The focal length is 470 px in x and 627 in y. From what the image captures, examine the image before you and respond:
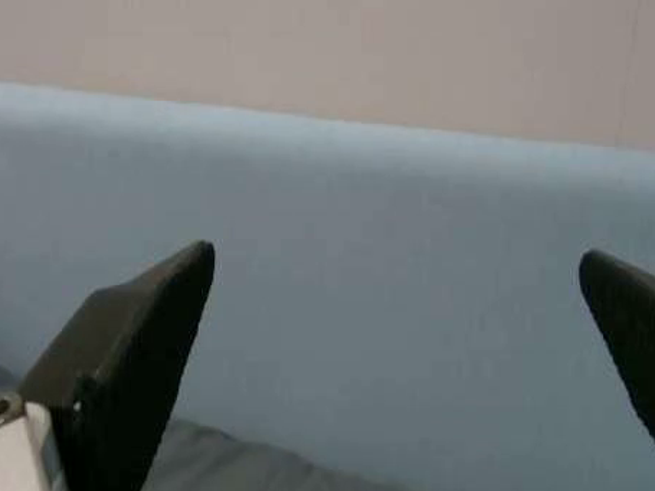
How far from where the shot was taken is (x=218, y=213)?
70.3 centimetres

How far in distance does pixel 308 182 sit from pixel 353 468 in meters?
0.332

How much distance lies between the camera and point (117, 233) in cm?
75.4

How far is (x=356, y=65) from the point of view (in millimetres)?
667

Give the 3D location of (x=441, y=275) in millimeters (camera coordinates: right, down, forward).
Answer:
(155, 31, 623)

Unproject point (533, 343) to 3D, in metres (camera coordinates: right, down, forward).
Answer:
(0.272, 0.097, 0.597)

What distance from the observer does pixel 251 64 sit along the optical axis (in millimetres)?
715

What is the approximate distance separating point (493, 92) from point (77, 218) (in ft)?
2.148

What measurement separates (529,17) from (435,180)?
0.658ft

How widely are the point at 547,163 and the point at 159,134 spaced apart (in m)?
0.542

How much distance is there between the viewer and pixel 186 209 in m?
0.716

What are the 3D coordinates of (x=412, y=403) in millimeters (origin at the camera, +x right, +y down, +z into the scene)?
(123, 172, 663)

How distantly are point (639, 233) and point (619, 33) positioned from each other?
19.1cm

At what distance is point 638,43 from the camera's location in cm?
56.3

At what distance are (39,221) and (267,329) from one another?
0.411 meters

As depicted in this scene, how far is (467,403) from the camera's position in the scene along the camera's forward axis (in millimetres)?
639

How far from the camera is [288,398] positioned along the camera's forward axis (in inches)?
28.20

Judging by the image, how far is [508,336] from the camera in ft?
1.984
